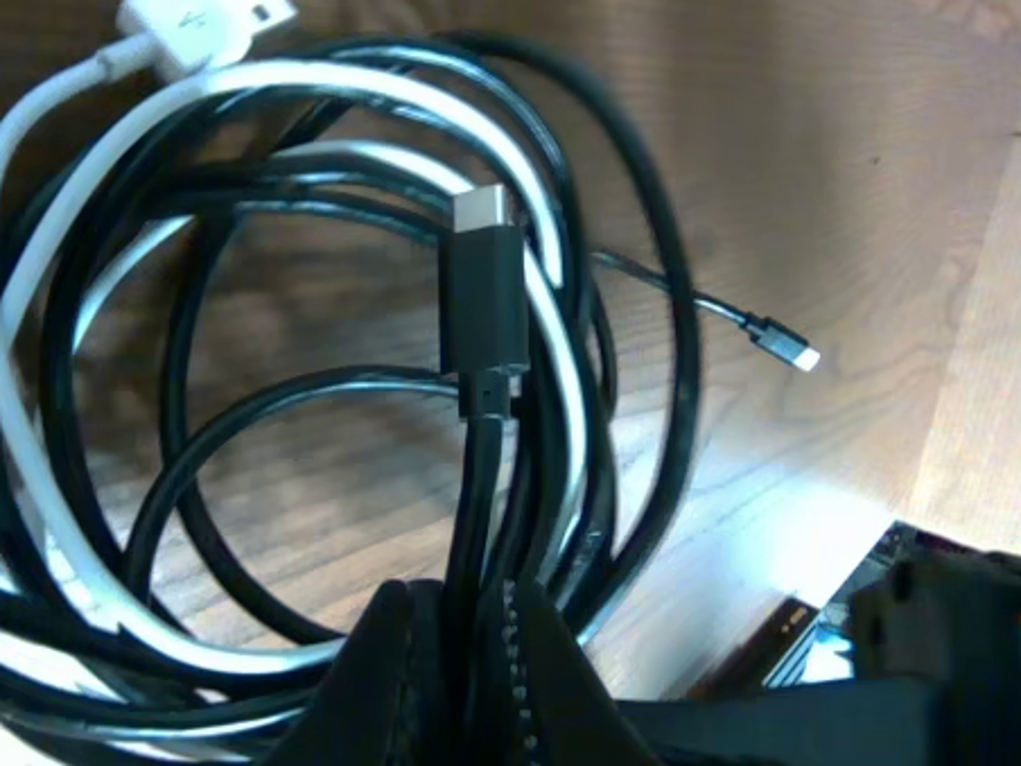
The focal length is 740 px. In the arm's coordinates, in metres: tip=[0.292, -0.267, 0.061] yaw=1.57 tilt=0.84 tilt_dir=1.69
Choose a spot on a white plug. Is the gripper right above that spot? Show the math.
White plug: at (204, 14)
Spot straight below the gripper: (175, 446)
Error right in the picture ≈ 0.010 m
Error up in the picture ≈ 0.076 m
Picture right, in the arm's axes = (cos(yaw), sin(yaw)) = (cos(1.57), sin(1.57)) = (0.001, 1.000)
Picture up, in the arm's axes = (-sin(yaw), cos(yaw)) = (-1.000, 0.001)
Move = error right × picture right + error up × picture up = 0.010 × (0.001, 1.000) + 0.076 × (-1.000, 0.001) = (-0.076, 0.010) m
New position = tip + move = (0.292, -0.267) + (-0.076, 0.010) = (0.216, -0.257) m
Length of the move = √((-0.076)² + 0.010²) = 0.077 m
Lined up (within 0.02 m)? 0.077 ≥ 0.02, so no
